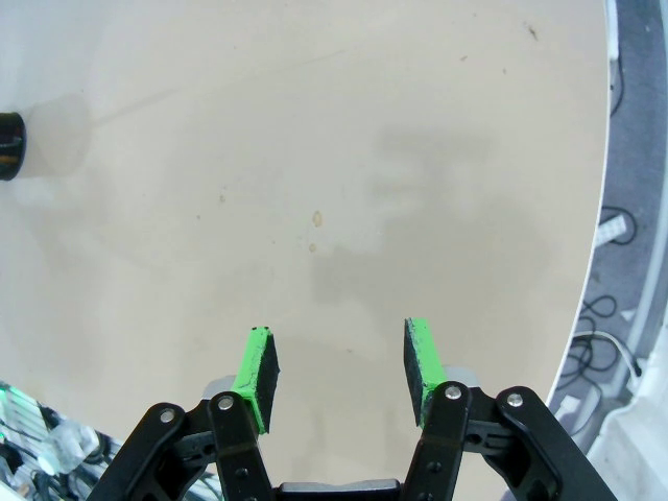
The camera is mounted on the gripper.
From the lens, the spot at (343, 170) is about 27.4 centimetres away.
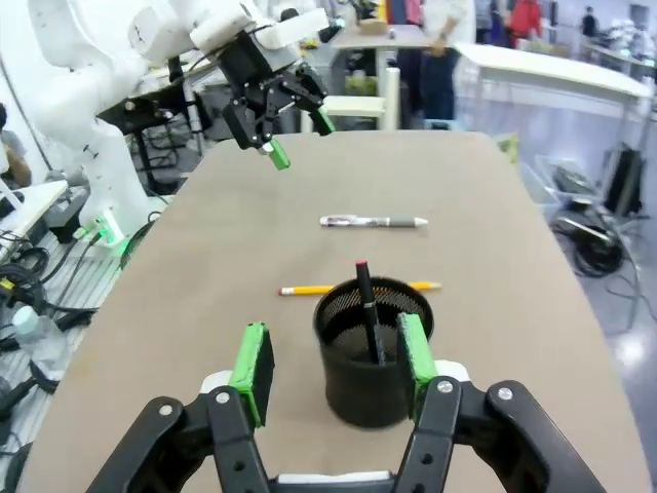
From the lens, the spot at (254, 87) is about 40.1 centimetres away.
